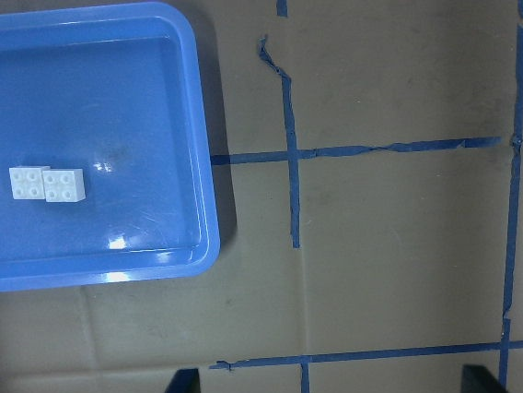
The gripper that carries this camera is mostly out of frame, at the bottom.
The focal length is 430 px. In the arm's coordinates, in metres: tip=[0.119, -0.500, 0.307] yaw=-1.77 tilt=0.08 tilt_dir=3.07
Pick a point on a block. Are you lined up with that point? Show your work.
Block: at (64, 184)
Going straight down, the gripper lands at: (305, 225)
Error right in the image ≈ -0.244 m
Error up in the image ≈ 0.051 m
Image right, in the arm's axes = (cos(yaw), sin(yaw)) = (cos(-1.77), sin(-1.77)) = (-0.198, -0.980)
Image up, in the arm's axes = (-sin(yaw), cos(yaw)) = (0.980, -0.198)
Move = error right × image right + error up × image up = -0.244 × (-0.198, -0.980) + 0.051 × (0.980, -0.198) = (0.098, 0.229) m
Goal = tip + move = (0.119, -0.500) + (0.098, 0.229) = (0.217, -0.271) m
Length of the move = √(0.098² + 0.229²) = 0.249 m
Lined up (within 0.02 m)? 0.249 ≥ 0.02, so no
